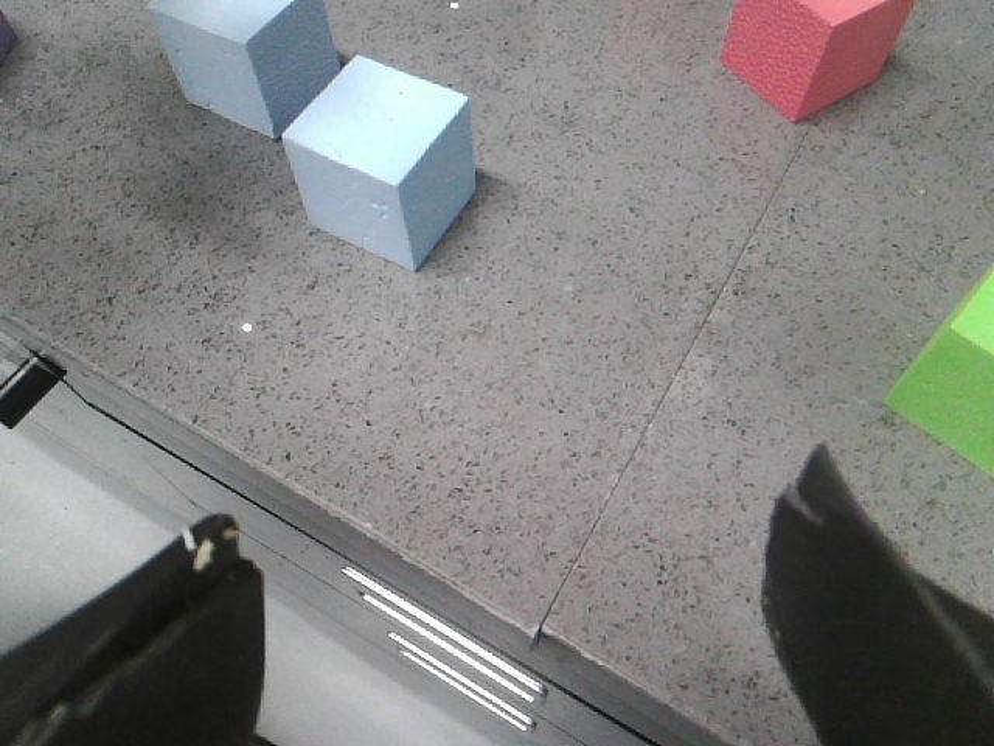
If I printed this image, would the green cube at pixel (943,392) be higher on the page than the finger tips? yes
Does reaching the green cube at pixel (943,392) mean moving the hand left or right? right
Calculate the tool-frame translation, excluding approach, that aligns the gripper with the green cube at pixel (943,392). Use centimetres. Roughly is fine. right: 17, down: 5
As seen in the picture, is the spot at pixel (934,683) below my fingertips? yes
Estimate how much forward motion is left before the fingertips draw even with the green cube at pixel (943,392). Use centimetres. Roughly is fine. 17
